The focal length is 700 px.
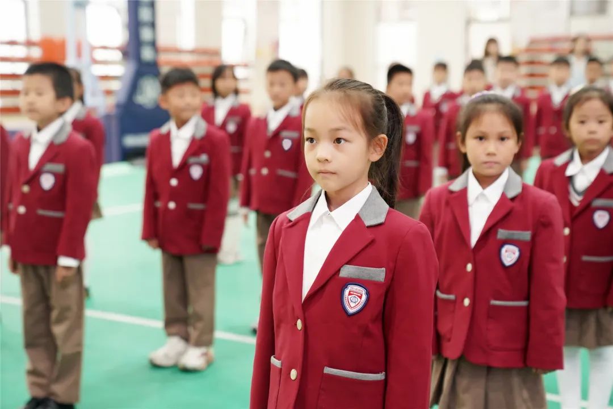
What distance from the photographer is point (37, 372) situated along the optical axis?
3.04m

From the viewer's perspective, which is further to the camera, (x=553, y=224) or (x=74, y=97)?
(x=74, y=97)

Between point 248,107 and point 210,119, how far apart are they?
33 cm

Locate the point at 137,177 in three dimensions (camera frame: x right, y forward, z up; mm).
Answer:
(-2445, 10102, 389)

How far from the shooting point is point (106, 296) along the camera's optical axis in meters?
4.89

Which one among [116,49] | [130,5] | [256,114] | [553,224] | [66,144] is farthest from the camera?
[256,114]

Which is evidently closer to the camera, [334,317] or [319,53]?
[334,317]

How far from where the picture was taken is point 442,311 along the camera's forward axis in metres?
2.26

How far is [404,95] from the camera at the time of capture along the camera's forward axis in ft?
15.8

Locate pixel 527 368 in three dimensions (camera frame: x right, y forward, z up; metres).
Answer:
(0.70, 2.22, -0.52)

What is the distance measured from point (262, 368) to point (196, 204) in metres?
1.96

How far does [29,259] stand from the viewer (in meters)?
3.00

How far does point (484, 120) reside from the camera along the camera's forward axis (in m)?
2.21

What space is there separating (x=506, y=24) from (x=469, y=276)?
14.9 meters

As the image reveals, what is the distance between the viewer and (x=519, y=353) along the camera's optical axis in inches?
85.4

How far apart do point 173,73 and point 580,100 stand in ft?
6.45

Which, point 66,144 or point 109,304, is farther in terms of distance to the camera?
point 109,304

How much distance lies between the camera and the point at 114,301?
15.7 ft

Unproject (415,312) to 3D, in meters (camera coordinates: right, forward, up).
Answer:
(0.24, 1.52, -0.23)

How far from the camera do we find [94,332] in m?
4.19

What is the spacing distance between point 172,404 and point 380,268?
2.05 meters

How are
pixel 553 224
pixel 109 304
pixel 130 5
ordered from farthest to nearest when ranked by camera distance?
pixel 130 5 > pixel 109 304 > pixel 553 224

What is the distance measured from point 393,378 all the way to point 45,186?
1.98 metres
